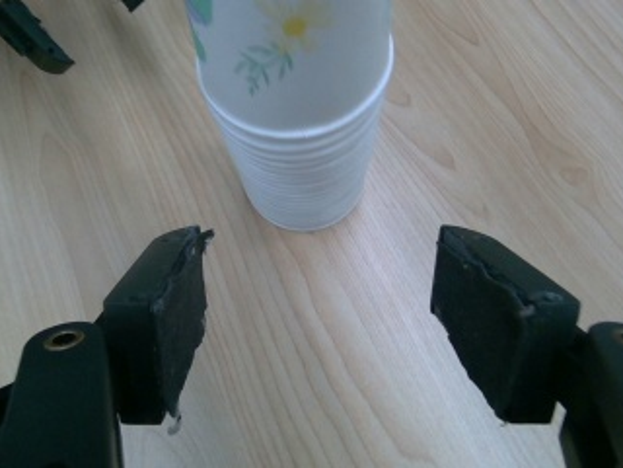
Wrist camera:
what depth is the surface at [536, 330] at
approx. 6.9 cm
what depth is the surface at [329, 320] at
approx. 23.6 cm
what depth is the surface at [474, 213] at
approx. 25.2 cm
